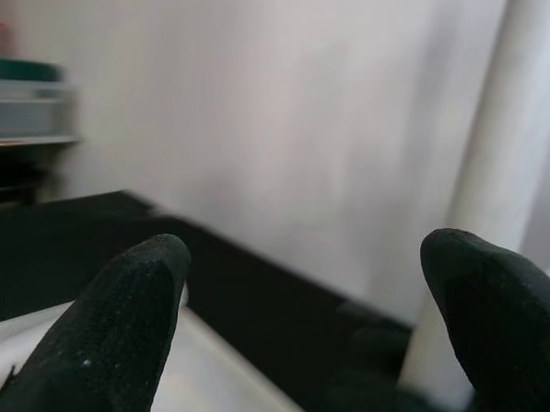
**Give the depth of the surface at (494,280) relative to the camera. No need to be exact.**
Around 0.07 metres.

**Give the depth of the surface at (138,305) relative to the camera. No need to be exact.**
Around 0.07 metres.

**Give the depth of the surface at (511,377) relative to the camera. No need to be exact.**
Around 0.07 metres.

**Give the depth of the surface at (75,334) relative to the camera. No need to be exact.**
Around 0.06 metres.

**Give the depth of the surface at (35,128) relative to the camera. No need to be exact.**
Around 0.89 metres.

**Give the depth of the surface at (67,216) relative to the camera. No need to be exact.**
Around 0.75 metres.

